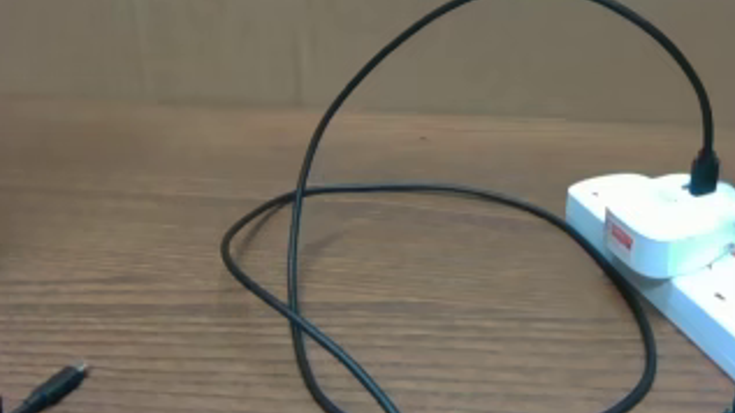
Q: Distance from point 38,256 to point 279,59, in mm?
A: 262 mm.
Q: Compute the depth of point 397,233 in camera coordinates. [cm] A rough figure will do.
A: 47 cm.
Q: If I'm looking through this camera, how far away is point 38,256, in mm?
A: 462 mm.
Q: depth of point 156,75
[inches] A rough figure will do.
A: 26 in.
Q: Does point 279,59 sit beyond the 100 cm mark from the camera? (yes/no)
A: No.
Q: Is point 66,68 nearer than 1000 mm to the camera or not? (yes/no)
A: Yes.
